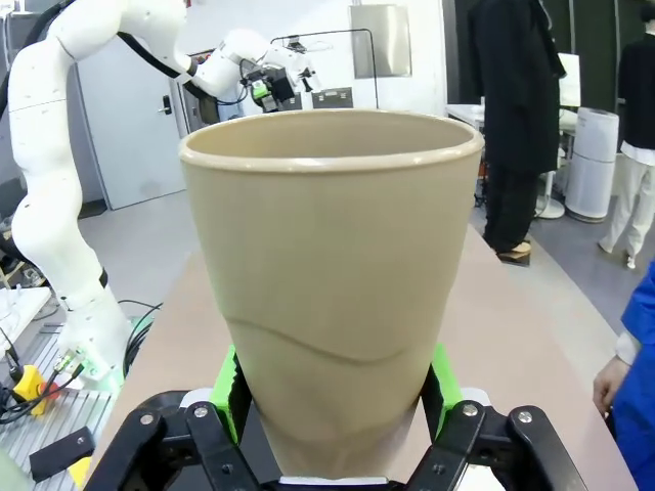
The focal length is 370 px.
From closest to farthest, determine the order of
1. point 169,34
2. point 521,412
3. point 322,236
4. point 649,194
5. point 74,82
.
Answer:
point 322,236
point 521,412
point 169,34
point 649,194
point 74,82

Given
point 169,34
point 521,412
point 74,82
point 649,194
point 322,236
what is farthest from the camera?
point 74,82

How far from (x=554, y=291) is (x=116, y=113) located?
4.233 m

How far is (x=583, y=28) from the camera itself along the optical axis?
118.45 inches

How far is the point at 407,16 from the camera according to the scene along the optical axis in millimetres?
3195

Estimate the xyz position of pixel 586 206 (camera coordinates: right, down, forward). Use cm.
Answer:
(195.7, -37.5, 237.6)

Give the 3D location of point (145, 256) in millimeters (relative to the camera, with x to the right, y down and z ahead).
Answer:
(-1479, 11, 2698)

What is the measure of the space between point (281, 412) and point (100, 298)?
647mm

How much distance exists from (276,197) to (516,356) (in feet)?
1.468

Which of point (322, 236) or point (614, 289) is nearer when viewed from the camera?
point (322, 236)

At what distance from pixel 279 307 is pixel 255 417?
354mm

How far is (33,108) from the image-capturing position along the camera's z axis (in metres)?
0.403

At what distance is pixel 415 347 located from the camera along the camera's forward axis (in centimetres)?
9.3

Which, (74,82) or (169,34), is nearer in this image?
(169,34)

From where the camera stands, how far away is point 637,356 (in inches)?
17.38

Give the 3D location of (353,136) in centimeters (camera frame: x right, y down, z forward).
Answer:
(0.7, -4.0, 12.3)

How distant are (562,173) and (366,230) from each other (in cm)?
355.2

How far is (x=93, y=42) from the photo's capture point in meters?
0.425

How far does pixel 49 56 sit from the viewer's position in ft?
1.280

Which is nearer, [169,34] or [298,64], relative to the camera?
[169,34]

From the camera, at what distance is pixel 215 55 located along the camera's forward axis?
72.4cm

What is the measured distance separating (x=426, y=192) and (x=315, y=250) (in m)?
0.023

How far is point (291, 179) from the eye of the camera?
0.199ft
